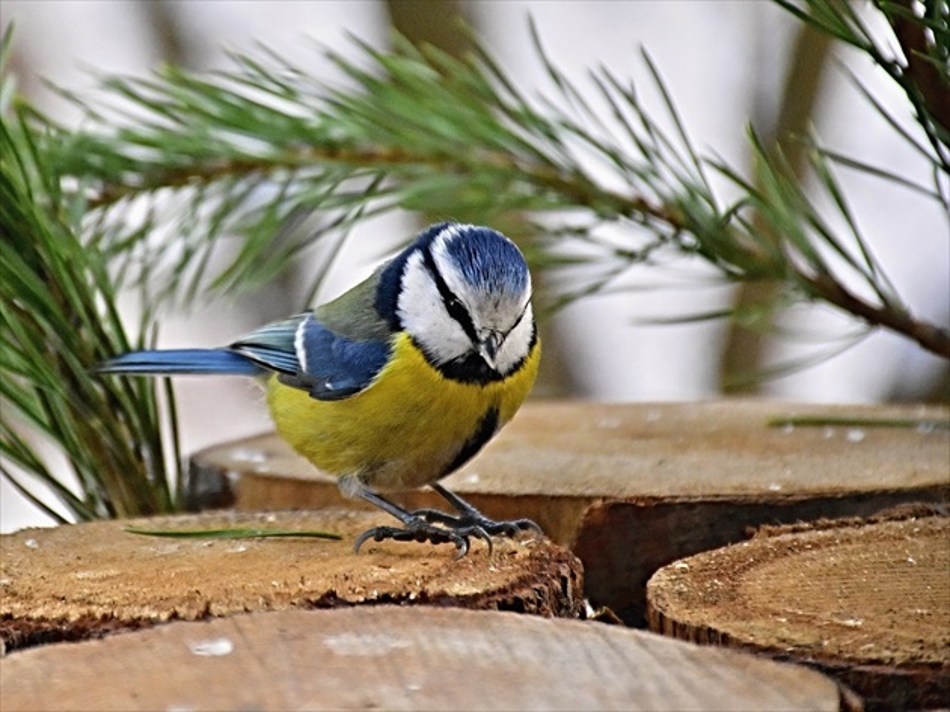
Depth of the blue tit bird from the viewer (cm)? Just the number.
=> 46.1
